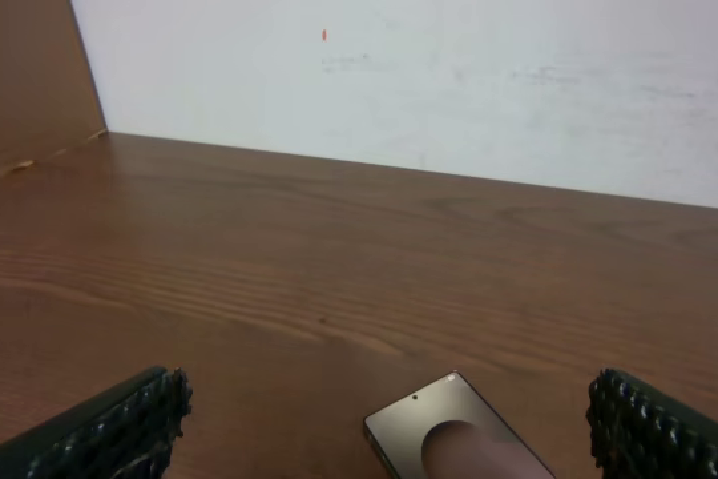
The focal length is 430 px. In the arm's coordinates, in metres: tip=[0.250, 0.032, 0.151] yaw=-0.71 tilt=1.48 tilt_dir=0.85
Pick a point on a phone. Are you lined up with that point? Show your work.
Phone: at (440, 437)
Where the gripper would land if lowered straight down: below the image
Error right in the image: about 0.042 m
Error up in the image: about 0.090 m
Image right, in the arm's axes = (cos(yaw), sin(yaw)) = (cos(-0.71), sin(-0.71)) = (0.758, -0.652)
Image up, in the arm's axes = (-sin(yaw), cos(yaw)) = (0.652, 0.758)
Move = error right * image right + error up * image up = 0.042 * (0.758, -0.652) + 0.090 * (0.652, 0.758) = (0.091, 0.041) m
Target = tip + move = (0.250, 0.032) + (0.091, 0.041) = (0.341, 0.073) m
Length of the move = sqrt(0.091^2 + 0.041^2) = 0.100 m
Lined up (within 0.02 m)? 0.100 >= 0.02, so no
